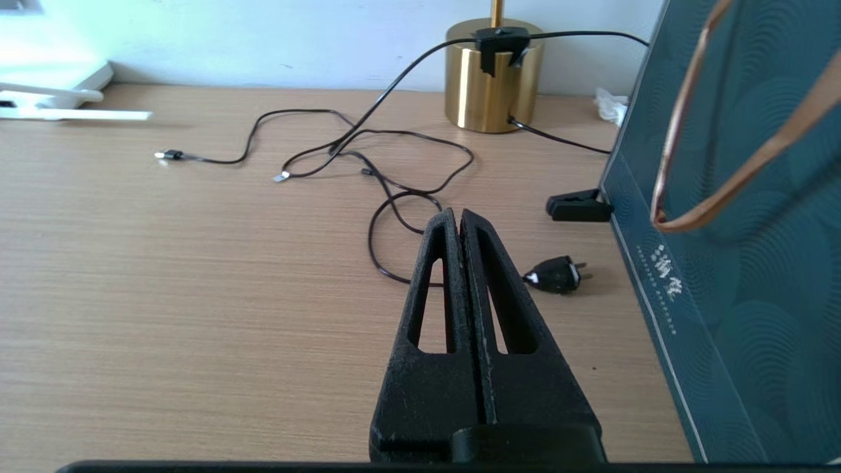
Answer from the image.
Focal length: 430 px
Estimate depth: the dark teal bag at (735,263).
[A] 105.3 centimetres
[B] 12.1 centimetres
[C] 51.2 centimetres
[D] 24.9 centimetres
D
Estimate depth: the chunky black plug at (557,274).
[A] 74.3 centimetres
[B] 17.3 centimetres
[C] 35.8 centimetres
C
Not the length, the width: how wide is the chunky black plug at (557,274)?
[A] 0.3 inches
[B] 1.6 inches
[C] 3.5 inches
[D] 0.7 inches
B
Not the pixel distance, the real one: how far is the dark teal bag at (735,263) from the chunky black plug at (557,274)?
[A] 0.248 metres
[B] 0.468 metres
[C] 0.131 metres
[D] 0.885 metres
C
